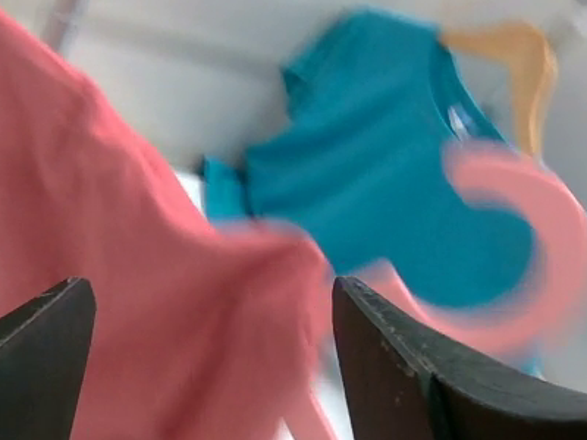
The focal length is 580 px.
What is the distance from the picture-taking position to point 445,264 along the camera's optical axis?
0.649m

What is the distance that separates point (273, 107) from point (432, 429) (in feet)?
2.725

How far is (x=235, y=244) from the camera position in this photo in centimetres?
19.9

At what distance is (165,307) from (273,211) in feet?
2.063

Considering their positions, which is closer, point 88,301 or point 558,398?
point 558,398

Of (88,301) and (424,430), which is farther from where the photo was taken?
(88,301)

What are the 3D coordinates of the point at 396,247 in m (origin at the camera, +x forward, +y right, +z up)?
(0.693, 0.120, -0.032)

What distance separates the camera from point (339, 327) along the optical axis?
0.141 m

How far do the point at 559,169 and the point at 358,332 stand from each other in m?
0.714

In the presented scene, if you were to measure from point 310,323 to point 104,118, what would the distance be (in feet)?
0.330

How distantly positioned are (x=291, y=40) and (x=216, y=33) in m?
0.114

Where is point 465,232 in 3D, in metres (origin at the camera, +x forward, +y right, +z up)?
(0.636, 0.183, -0.014)

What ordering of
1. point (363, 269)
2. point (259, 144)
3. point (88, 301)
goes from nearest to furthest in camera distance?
point (88, 301) < point (363, 269) < point (259, 144)

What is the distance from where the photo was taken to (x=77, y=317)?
13.0 cm

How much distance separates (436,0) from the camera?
0.861 m

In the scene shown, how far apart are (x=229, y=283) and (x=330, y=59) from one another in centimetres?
63.7

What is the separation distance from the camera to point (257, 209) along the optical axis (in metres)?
0.855

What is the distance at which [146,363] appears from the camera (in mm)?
216

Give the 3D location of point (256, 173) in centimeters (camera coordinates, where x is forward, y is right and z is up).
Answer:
(88.7, -5.9, 7.1)

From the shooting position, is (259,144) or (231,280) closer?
(231,280)

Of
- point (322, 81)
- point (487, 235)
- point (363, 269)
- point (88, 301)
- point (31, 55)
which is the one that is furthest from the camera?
point (322, 81)

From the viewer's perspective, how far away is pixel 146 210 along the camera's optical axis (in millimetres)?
196

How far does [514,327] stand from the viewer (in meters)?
0.210
